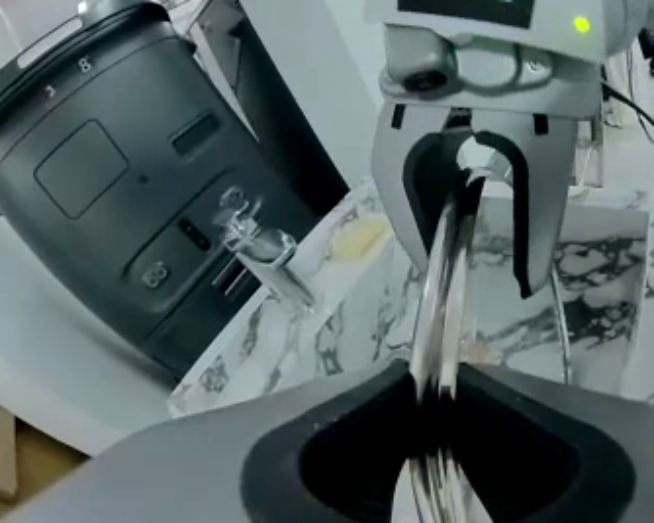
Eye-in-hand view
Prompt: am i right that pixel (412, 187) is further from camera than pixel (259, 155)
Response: No.

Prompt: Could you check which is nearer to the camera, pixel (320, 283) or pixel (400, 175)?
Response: Pixel (400, 175).

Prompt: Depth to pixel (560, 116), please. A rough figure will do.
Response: ~0.09 m.

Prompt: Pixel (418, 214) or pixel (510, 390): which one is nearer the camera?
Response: Pixel (510, 390).

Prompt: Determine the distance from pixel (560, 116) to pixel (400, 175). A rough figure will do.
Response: ~0.09 m.

